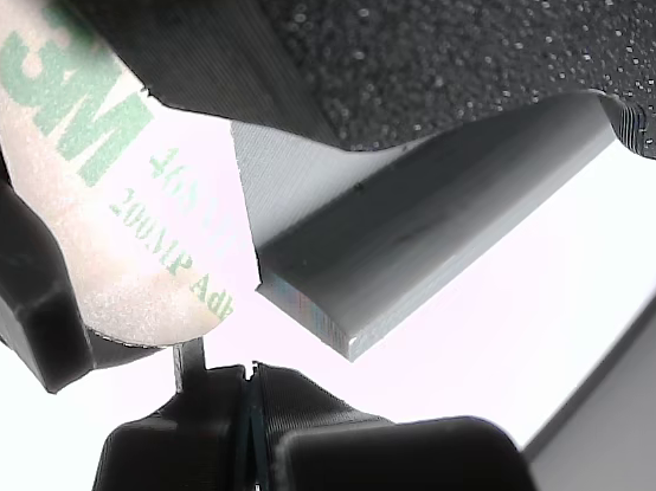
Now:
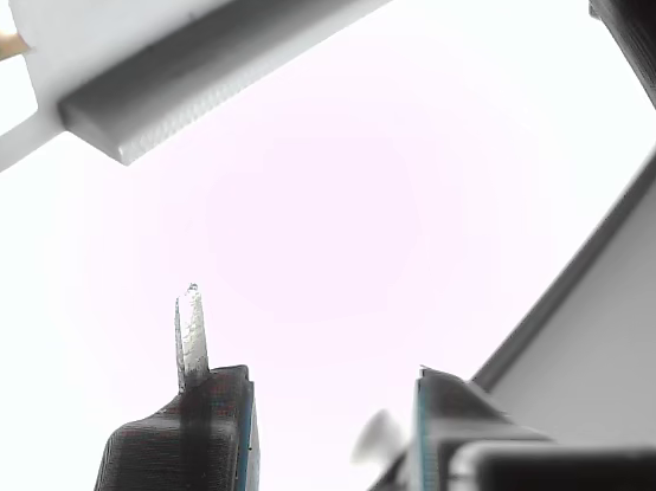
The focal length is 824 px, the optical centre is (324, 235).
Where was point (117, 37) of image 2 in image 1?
[330, 175]
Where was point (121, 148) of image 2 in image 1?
[350, 339]
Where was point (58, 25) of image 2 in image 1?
[271, 160]
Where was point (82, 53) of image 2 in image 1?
[289, 196]
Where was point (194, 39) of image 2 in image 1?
[415, 184]
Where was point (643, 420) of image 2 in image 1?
out of view
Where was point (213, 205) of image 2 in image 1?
hidden
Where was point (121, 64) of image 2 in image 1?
[328, 209]
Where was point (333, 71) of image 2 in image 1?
hidden
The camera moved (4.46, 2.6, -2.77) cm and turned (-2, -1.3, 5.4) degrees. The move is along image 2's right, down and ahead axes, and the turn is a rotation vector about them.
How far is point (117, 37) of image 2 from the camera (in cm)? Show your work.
Same point in image 1: (330, 175)
Lens distortion: too large to triangulate
Depth ≈ 15.7 cm
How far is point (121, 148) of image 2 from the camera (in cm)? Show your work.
Same point in image 1: (350, 339)
Lens distortion: too large to triangulate
Depth ≈ 14.5 cm
